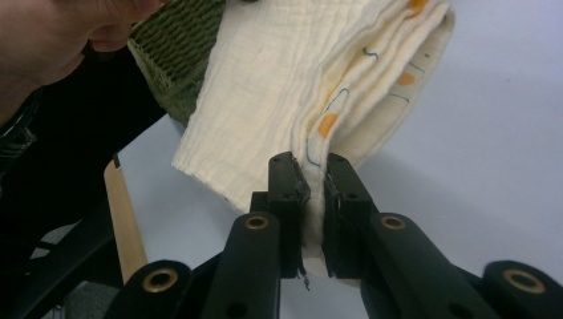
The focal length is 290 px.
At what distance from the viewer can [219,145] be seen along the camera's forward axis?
0.551ft

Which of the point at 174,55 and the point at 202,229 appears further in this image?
the point at 174,55

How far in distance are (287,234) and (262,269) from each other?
2.3 cm

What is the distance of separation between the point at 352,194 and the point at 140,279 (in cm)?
5.5

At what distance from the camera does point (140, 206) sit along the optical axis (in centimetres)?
37.6

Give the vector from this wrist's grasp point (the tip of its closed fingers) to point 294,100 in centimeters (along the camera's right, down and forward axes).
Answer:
(-0.2, -4.0, 3.8)

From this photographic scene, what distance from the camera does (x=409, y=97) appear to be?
0.420ft

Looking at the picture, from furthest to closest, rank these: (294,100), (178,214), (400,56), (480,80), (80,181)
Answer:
(80,181), (178,214), (480,80), (294,100), (400,56)

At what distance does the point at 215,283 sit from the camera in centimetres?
5.3

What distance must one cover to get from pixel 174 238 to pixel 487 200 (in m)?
0.293

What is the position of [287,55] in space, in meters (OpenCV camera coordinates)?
(0.004, -0.061, 0.166)

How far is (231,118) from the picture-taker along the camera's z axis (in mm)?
172

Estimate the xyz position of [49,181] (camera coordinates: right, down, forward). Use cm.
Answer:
(-93.1, 8.5, 115.5)

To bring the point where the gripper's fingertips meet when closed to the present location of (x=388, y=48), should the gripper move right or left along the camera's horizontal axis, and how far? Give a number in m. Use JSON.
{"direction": "right", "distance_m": 0.033}

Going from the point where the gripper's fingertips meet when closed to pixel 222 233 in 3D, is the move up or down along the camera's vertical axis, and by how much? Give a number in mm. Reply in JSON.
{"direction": "down", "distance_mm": 66}

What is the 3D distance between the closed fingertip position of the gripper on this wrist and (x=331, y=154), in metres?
0.015

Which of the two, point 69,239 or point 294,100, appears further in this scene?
point 69,239

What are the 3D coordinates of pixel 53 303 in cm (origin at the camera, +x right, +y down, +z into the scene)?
(-33.2, 21.0, 42.0)

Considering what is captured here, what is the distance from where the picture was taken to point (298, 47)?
6.47 inches

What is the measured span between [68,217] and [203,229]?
140.8cm

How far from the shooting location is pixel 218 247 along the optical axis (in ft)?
0.931

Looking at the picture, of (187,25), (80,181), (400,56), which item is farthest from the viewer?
(80,181)

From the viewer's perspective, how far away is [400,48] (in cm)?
11.3

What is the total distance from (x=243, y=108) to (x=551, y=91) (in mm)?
246

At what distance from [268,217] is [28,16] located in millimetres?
204

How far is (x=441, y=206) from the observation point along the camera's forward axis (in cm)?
21.5
